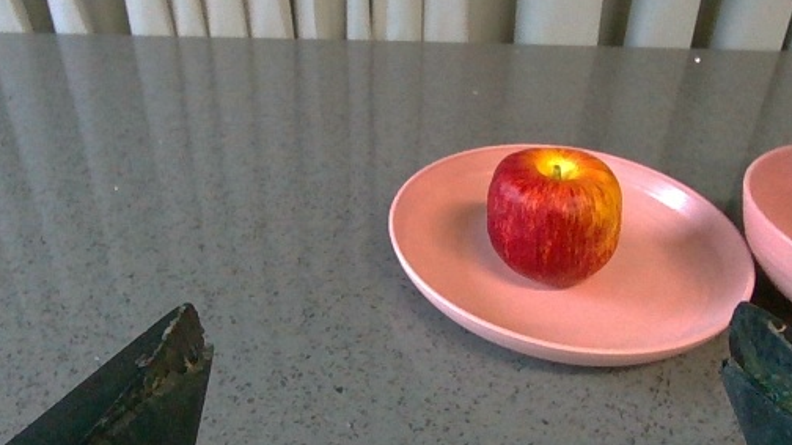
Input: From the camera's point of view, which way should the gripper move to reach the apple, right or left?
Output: Right.
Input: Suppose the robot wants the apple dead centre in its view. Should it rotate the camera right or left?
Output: Right.
